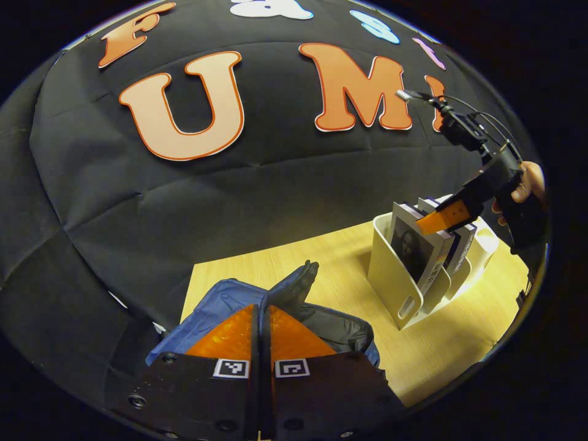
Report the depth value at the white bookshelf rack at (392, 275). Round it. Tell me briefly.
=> Estimated at 0.38 metres.
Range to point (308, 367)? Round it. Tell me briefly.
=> Approximately 0.06 metres.
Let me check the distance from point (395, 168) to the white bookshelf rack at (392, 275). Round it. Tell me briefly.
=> Looks like 0.42 metres.
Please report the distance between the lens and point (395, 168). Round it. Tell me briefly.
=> Roughly 0.60 metres.
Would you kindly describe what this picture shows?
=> A fisheye view shows two grippers with orange fingers at a wooden table, one near a blue fabric bag and the other, held by a hand, at books in a white holder, with large colourful letters on a black backdrop.
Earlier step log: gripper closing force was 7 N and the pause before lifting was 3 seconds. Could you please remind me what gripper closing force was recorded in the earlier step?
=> The recorded gripper closing force was 7 N.
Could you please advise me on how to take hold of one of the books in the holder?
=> Grip it firmly by its covers near the top edge and lift it straight up so it clears the holder.
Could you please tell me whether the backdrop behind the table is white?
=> No, the backdrop is black.
